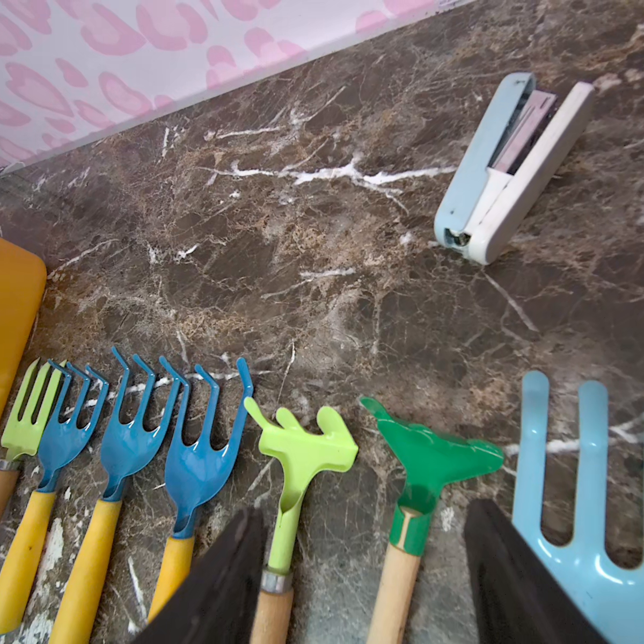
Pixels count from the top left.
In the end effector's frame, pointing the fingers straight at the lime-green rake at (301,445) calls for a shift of 40 millimeters to the left and 81 millimeters down.
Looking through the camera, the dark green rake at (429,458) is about 198 millimeters away.
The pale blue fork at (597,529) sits 129 millimeters from the gripper's fingertips.
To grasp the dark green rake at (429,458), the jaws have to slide right.
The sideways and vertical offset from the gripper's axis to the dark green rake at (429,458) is 35 millimeters to the right and 62 millimeters down.
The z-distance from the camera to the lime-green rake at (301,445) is 231 millimeters.
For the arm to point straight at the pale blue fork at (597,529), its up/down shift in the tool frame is 62 millimeters down.
